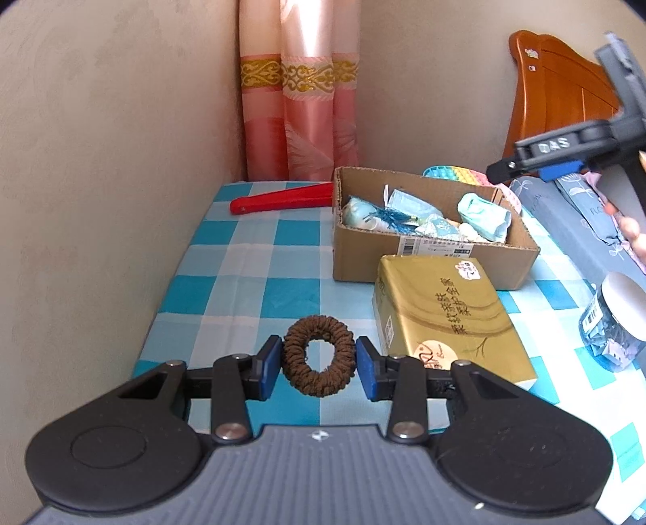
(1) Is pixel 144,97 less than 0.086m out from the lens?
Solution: No
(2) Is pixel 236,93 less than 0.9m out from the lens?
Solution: Yes
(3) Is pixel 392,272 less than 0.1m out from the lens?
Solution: No
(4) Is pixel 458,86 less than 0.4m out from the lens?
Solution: No
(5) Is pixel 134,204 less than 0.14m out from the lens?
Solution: No
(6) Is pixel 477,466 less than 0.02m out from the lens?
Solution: No
